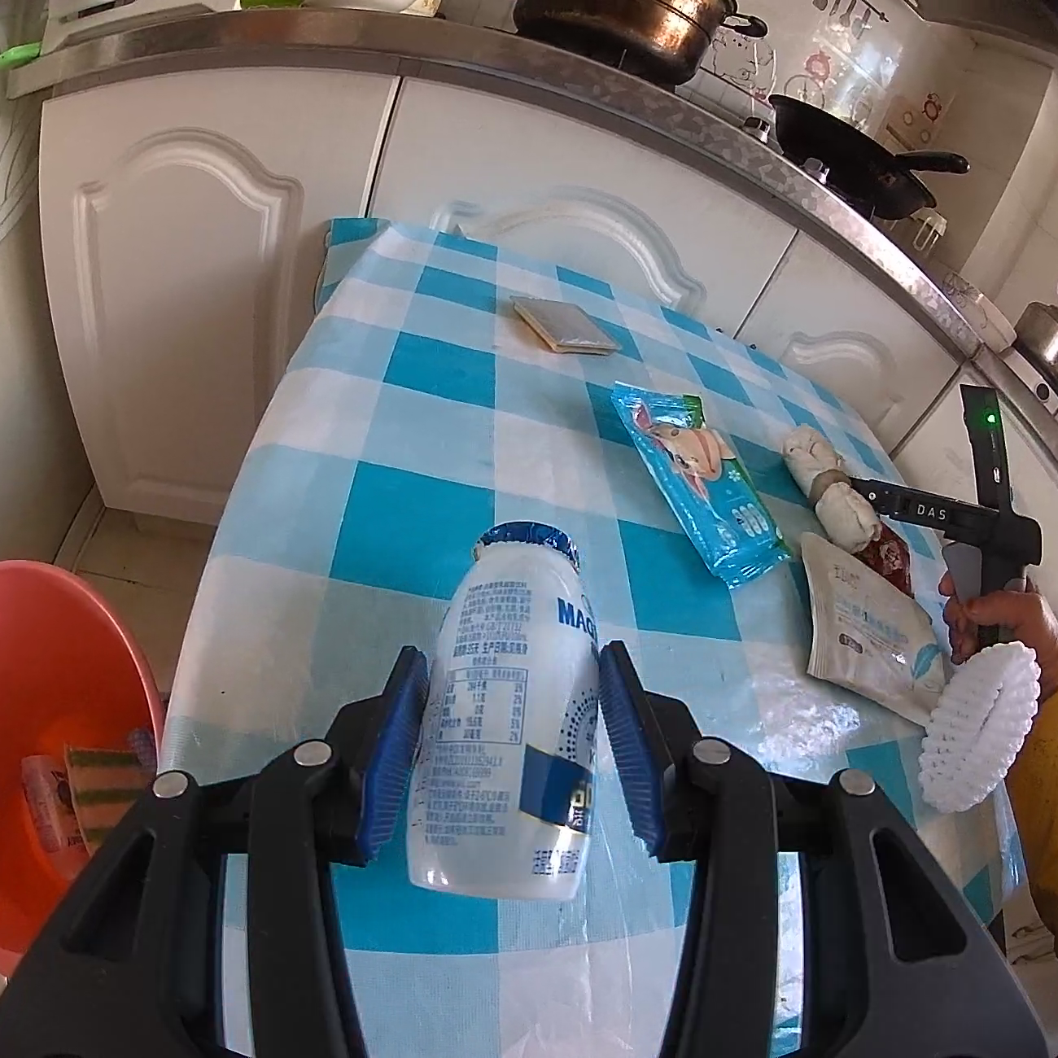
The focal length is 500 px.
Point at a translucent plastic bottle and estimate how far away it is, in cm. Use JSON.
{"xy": [500, 813], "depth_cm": 7.7}
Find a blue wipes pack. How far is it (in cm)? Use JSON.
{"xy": [708, 487], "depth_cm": 24.2}
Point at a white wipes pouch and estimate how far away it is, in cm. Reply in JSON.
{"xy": [876, 640], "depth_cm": 21.9}
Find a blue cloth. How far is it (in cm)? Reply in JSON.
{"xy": [423, 420], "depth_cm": 21.7}
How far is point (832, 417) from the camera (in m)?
0.464
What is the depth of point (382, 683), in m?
0.138
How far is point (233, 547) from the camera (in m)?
0.147
